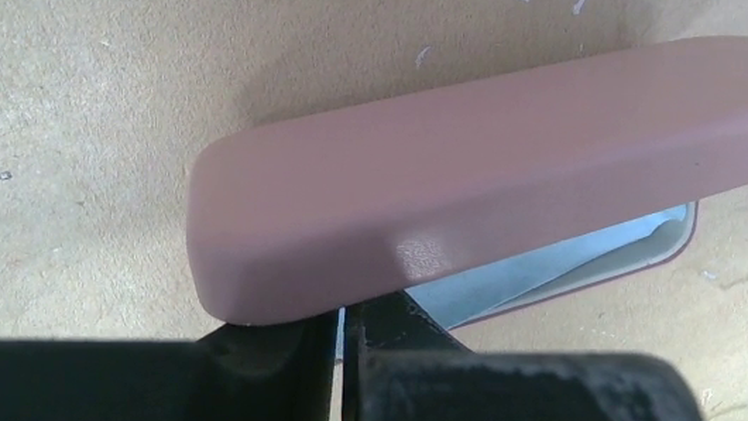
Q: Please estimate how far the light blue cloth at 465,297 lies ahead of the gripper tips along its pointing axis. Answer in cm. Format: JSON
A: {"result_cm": 1.1}
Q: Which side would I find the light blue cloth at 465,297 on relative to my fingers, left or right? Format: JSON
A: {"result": "right"}
